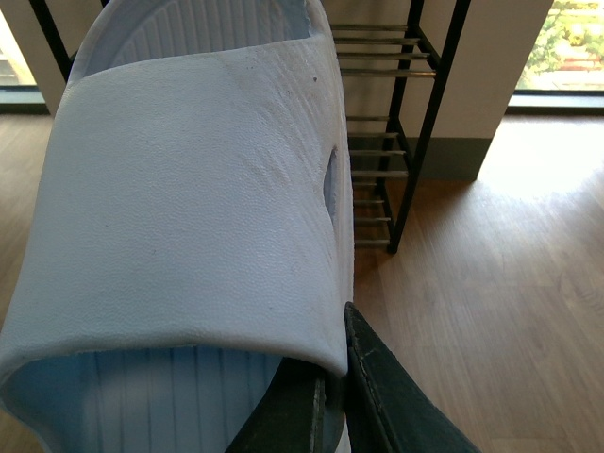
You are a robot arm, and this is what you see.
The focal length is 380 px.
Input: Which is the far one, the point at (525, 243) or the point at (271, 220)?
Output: the point at (525, 243)
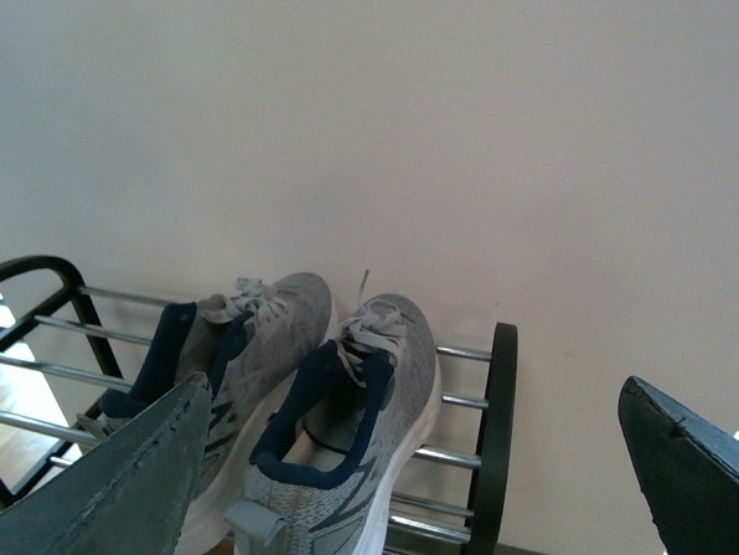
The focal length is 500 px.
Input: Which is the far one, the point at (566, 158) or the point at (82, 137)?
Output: the point at (82, 137)
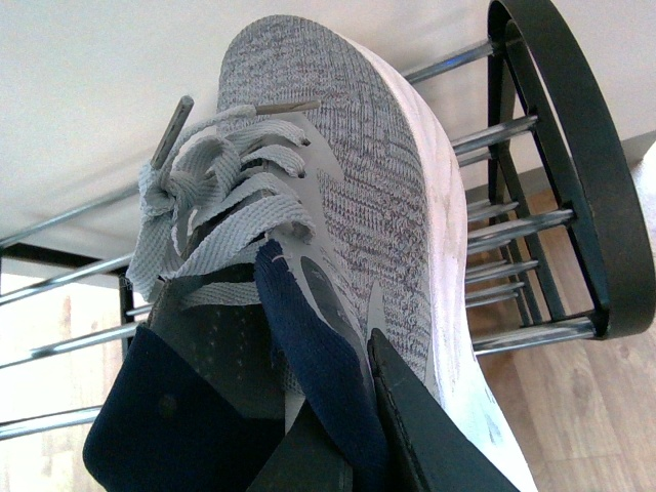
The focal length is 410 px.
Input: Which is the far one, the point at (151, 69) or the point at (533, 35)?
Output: the point at (151, 69)
